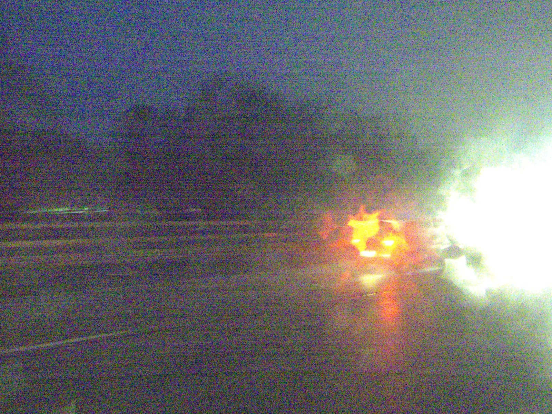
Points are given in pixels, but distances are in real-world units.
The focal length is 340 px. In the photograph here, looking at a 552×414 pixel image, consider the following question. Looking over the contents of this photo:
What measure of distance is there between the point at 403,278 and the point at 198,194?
39736mm

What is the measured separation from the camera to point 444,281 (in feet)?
23.4

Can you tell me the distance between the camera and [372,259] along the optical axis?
831 centimetres

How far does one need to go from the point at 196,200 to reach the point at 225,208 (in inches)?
171

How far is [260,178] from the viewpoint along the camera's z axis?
4210 cm

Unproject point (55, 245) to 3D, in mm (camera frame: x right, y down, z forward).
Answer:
(-5411, 911, 8740)

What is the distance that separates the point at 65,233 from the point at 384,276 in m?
9.31

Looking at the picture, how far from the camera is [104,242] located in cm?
924

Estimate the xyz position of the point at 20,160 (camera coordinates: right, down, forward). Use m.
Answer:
(-22.10, -3.83, 31.09)

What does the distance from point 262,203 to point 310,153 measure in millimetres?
9520

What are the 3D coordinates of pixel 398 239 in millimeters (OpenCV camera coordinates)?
(3237, 826, 8768)

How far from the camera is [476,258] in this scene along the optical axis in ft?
36.4

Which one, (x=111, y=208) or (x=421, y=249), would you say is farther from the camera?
(x=111, y=208)

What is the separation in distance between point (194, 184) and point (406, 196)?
33592mm

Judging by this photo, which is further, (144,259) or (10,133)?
(10,133)

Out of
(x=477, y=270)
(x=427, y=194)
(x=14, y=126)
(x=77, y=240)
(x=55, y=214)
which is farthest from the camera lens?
(x=427, y=194)

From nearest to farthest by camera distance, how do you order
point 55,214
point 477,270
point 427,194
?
point 477,270
point 55,214
point 427,194

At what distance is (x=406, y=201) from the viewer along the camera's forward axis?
48797mm

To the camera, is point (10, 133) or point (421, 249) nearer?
point (421, 249)

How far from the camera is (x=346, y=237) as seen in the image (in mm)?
8171

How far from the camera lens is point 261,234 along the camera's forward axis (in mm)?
11406

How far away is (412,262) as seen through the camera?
9.10 m

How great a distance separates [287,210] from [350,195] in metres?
9.95
